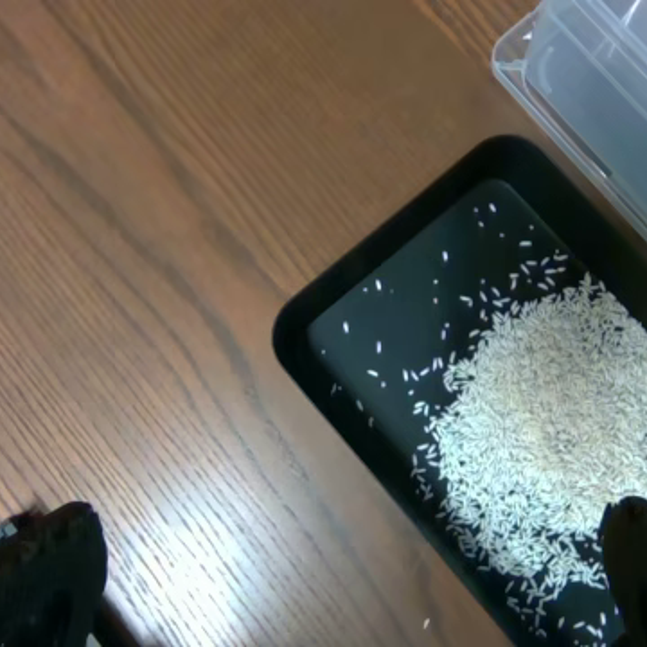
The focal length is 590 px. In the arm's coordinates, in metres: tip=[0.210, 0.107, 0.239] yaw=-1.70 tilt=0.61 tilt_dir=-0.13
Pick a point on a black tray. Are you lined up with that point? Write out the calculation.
Black tray: pixel (446, 245)
Where the gripper would land if lowered vertically: (346, 448)
Offset right in the picture ~ 0.060 m
Offset up in the picture ~ 0.122 m
Picture right, in the arm's axes = (cos(yaw), sin(yaw)) = (cos(-1.70), sin(-1.70)) = (-0.129, -0.992)
Picture up, in the arm's axes = (-sin(yaw), cos(yaw)) = (0.992, -0.129)
Move = offset right * picture right + offset up * picture up = 0.060 * (-0.129, -0.992) + 0.122 * (0.992, -0.129) = (0.113, -0.075) m
New position = tip + move = (0.210, 0.107) + (0.113, -0.075) = (0.323, 0.032) m
Length of the move = sqrt(0.113**2 + (-0.075)**2) = 0.136 m
Lined up (within 0.02 m)? 0.136 >= 0.02, so no
